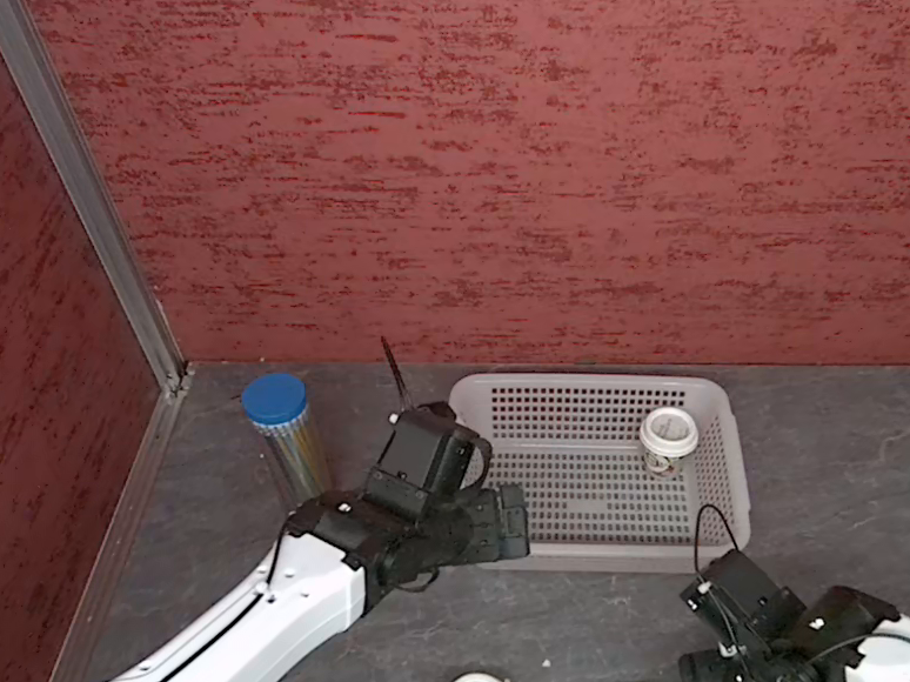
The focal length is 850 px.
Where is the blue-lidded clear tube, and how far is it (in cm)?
(278, 402), 91.1 cm
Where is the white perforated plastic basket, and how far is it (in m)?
(574, 445), 1.130 m
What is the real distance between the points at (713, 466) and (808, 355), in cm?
32.7
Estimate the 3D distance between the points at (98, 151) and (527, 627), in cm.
75.3
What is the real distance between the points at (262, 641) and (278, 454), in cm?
48.8
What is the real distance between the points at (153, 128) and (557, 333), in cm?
56.7
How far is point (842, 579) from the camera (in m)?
1.012
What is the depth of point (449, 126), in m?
0.975
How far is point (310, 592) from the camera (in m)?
0.537
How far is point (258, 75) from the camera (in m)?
0.935
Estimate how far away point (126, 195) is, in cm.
105.0
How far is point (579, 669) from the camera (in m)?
0.949
